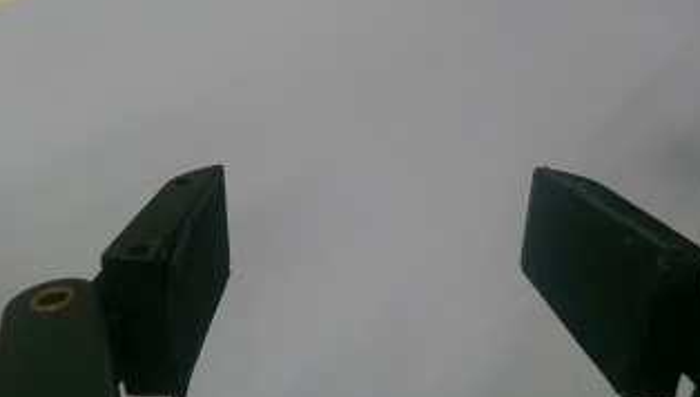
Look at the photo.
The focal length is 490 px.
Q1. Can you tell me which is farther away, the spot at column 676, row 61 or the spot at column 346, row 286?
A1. the spot at column 676, row 61

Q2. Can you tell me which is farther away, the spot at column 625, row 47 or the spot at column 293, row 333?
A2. the spot at column 625, row 47

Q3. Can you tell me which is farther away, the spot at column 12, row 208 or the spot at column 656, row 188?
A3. the spot at column 656, row 188

